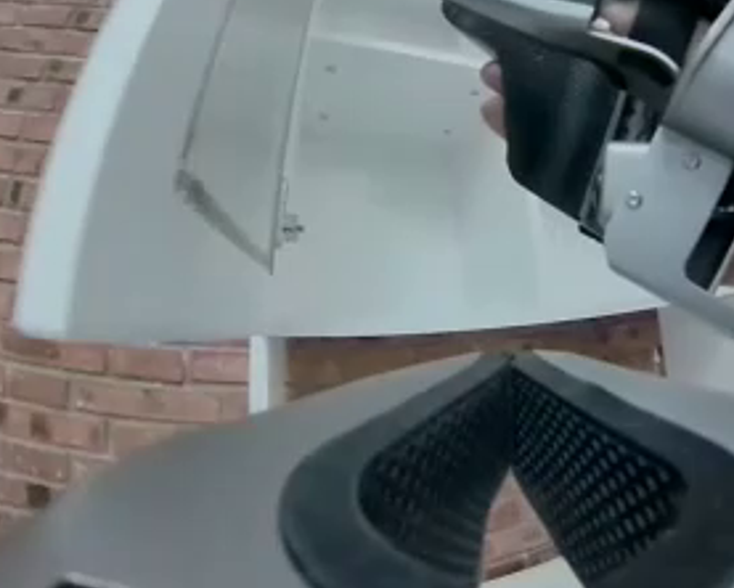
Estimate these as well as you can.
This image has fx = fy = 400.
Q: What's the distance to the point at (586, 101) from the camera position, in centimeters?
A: 12.3 centimeters from the camera.
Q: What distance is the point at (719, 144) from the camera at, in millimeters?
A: Close to 76 millimeters.
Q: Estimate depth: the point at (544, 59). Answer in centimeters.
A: The depth is 12.5 centimeters.
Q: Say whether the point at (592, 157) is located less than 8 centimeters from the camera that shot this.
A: No.
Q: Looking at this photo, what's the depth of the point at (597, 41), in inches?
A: Roughly 3.7 inches from the viewpoint.
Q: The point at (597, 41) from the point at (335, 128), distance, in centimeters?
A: approx 57.9 centimeters
